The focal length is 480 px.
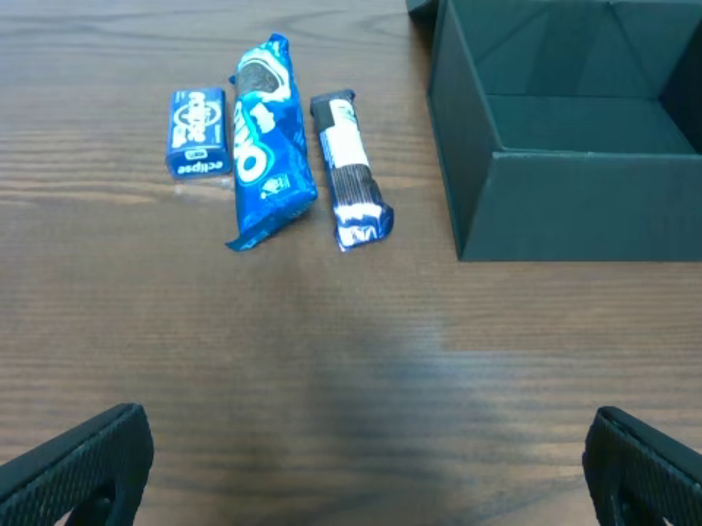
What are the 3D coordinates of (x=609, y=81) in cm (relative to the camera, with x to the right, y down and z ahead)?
(20.9, -14.7, 37.5)

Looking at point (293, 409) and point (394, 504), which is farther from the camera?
point (293, 409)

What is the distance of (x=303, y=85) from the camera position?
39.9 cm

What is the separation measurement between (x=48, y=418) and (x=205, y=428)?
7.2 centimetres

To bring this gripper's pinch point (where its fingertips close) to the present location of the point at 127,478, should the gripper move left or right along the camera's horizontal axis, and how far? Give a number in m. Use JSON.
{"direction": "left", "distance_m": 0.044}

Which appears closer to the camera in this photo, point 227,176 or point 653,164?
point 653,164

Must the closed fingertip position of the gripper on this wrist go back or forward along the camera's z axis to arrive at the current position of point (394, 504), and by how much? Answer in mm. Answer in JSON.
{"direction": "forward", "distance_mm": 101}

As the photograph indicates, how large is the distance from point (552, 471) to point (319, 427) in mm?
105

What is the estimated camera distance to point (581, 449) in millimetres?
210

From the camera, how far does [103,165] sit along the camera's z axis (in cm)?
33.0

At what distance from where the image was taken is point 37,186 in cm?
31.6

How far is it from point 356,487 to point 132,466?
13.1 centimetres

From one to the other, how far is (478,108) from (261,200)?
12.5cm

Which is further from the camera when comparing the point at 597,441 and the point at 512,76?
the point at 512,76

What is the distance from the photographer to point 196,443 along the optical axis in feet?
0.695

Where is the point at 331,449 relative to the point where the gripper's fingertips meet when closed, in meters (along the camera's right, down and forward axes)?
(-0.011, 0.049, 0.115)

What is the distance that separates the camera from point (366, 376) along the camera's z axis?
232 mm

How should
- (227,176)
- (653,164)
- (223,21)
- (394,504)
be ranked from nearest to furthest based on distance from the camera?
(394,504) < (653,164) < (227,176) < (223,21)

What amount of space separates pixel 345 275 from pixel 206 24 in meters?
0.341

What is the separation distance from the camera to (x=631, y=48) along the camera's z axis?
1.166 ft

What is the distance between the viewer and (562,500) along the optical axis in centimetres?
19.7

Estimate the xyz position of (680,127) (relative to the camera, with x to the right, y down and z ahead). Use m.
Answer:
(0.256, -0.105, 0.358)

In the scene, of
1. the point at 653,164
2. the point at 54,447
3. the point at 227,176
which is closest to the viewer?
the point at 54,447

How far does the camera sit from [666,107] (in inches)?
14.82

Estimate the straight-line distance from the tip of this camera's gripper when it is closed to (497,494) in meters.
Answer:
0.136

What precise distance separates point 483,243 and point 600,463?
0.604 feet

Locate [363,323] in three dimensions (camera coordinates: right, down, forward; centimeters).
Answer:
(0.7, 3.2, 25.1)
